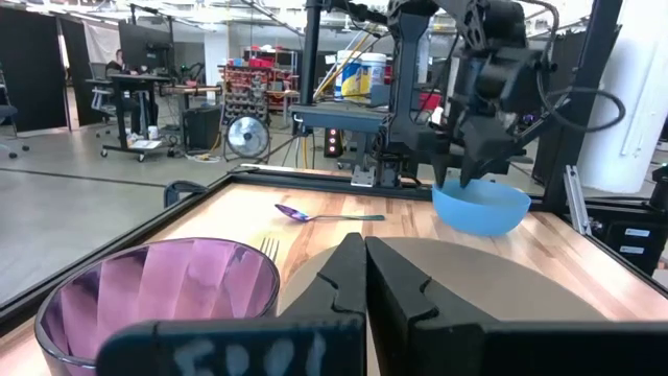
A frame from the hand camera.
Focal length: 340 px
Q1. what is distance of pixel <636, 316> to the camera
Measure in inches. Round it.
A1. 14 in

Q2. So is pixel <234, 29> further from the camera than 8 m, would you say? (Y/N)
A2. N

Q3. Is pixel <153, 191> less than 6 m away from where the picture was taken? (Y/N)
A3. Y

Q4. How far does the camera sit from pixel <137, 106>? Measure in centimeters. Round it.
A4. 334 cm

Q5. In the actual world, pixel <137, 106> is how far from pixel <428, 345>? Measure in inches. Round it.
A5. 155 in

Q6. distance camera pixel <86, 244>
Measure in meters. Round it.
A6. 1.86 m

